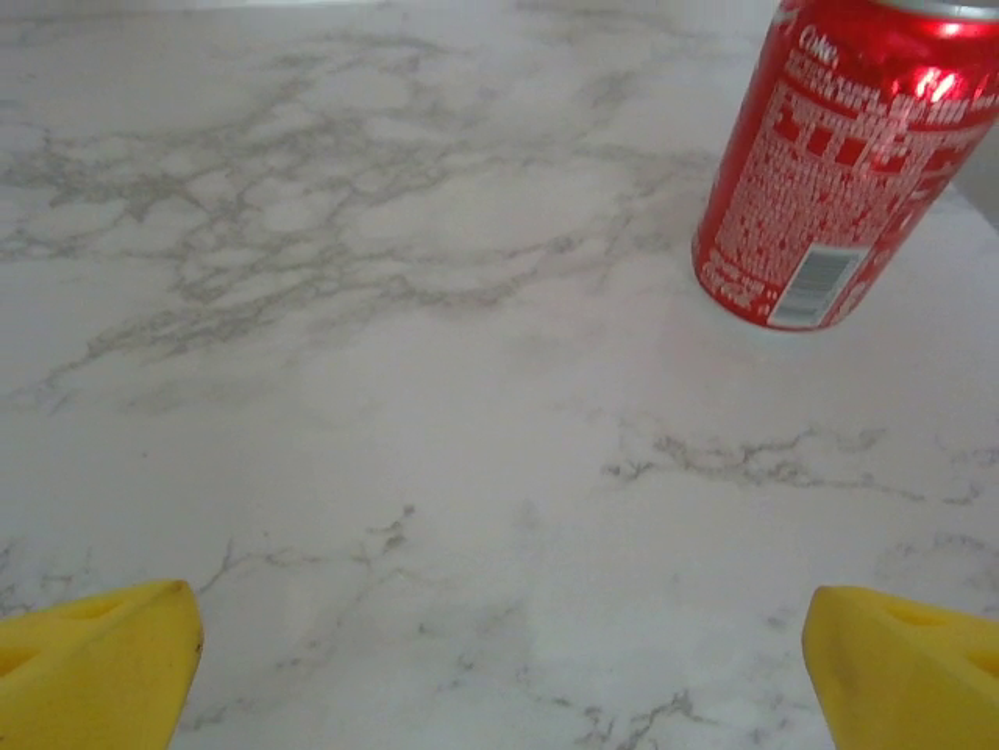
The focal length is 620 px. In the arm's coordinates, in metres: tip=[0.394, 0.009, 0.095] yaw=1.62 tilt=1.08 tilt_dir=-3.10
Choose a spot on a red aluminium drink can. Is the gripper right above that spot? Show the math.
Red aluminium drink can: at (837, 155)
Going straight down, the gripper lands at: (500, 711)
Offset right in the image ≈ 0.091 m
Offset up in the image ≈ 0.123 m
Image right, in the arm's axes = (cos(yaw), sin(yaw)) = (cos(1.62), sin(1.62)) = (-0.049, 0.999)
Image up, in the arm's axes = (-sin(yaw), cos(yaw)) = (-0.999, -0.049)
Move = offset right · image right + offset up · image up = 0.091 · (-0.049, 0.999) + 0.123 · (-0.999, -0.049) = (-0.127, 0.085) m
Target = tip + move = (0.394, 0.009) + (-0.127, 0.085) = (0.267, 0.094) m
Distance to move = √((-0.127)² + 0.085²) = 0.153 m
Lined up (within 0.02 m)? 0.153 ≥ 0.02, so no
